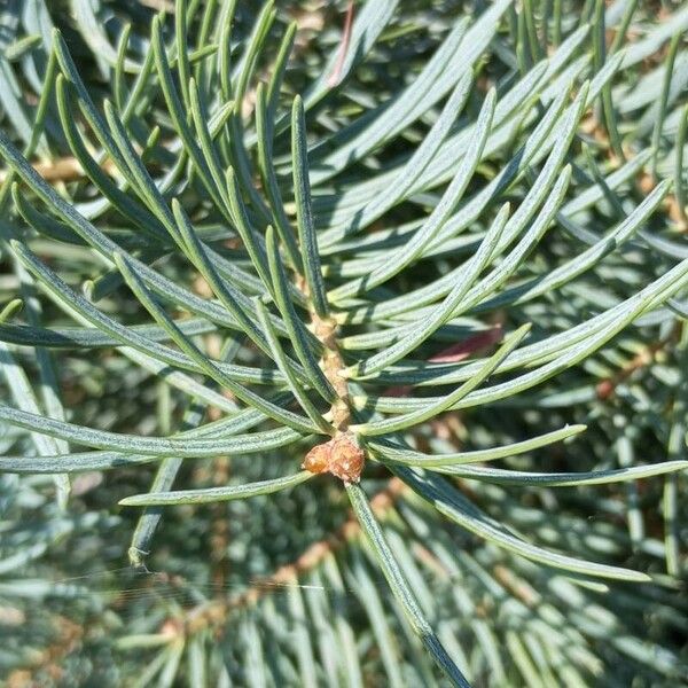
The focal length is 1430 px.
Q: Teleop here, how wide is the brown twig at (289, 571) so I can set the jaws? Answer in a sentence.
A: It measures about 0.3 cm.
